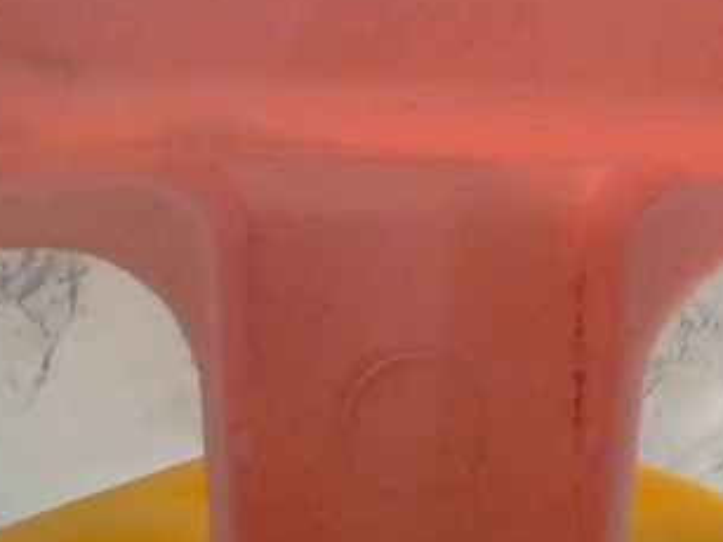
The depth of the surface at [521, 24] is 89 millimetres.
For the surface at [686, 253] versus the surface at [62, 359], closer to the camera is the surface at [686, 253].
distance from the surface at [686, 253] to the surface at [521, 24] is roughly 43 millimetres
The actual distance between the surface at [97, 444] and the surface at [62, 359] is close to 17 millimetres.
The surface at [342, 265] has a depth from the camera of 55 millimetres.
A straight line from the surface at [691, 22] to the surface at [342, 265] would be 52 millimetres long.
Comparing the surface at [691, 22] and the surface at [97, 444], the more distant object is the surface at [97, 444].
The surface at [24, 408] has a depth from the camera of 146 millimetres.
